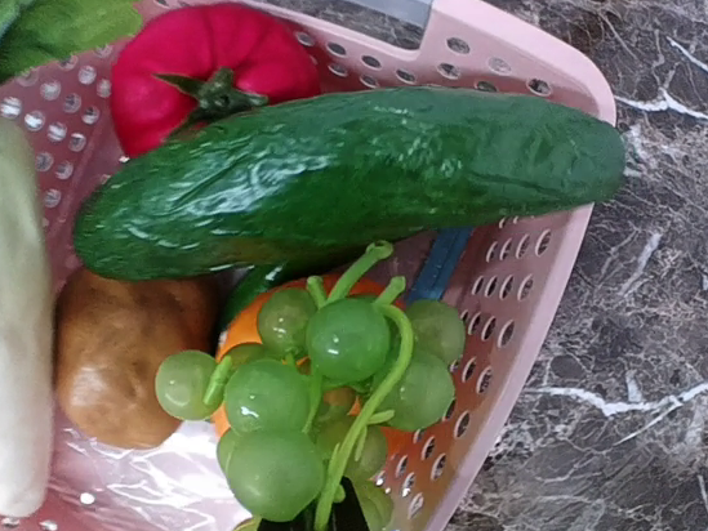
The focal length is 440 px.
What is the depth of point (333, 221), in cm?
9.6
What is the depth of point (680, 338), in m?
0.176
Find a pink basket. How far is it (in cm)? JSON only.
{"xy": [513, 266], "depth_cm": 13.7}
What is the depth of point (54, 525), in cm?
18.5
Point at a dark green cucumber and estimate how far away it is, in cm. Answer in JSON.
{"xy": [304, 181], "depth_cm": 9.2}
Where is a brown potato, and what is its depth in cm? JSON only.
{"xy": [119, 329], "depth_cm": 14.3}
